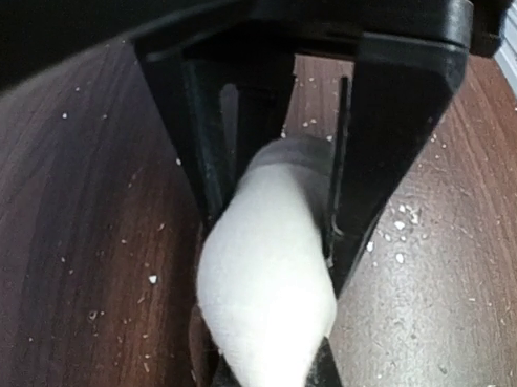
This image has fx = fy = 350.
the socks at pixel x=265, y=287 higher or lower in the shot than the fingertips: Higher.
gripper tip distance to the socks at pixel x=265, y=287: 3.2 cm.
